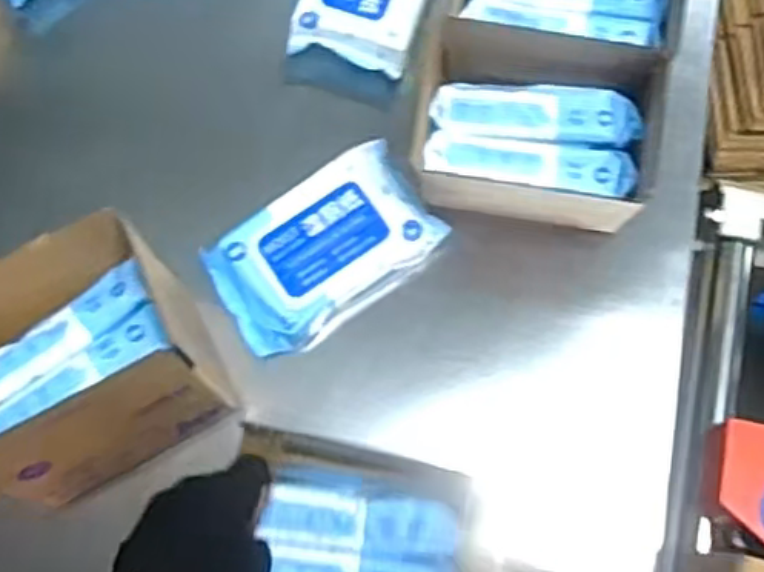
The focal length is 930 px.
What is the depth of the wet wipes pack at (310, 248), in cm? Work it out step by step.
Opposite edges: (230, 318), (411, 191)
True size: about 17.4 cm
Apparent size = sqrt((411 - 230)^2 + (318 - 191)^2) = 221 px
Depth = focal length * true size / apparent size = 930 * 17.4 / 221 = 73.2 cm
